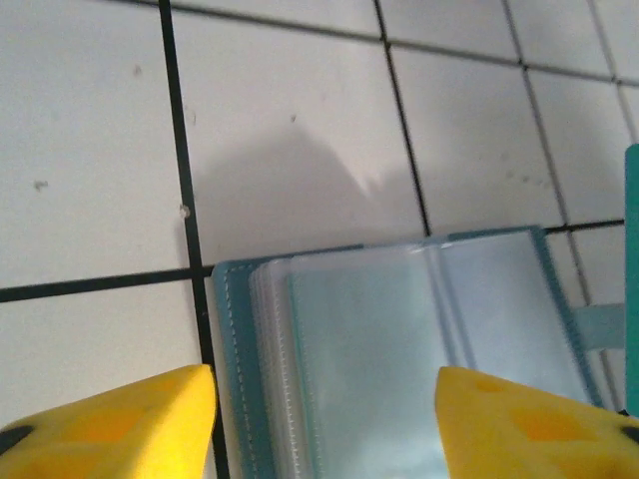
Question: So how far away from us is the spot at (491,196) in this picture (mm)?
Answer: Approximately 196 mm.

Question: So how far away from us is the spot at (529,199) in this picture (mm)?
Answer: Approximately 208 mm.

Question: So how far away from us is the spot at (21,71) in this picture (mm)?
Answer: Approximately 120 mm.

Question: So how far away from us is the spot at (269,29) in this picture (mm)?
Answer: Approximately 162 mm.

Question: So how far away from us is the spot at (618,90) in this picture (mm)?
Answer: Approximately 274 mm.

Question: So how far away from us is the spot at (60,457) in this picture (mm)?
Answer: Approximately 59 mm.

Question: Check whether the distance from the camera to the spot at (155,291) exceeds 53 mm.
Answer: Yes.

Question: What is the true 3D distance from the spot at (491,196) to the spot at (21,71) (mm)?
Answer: Approximately 196 mm.

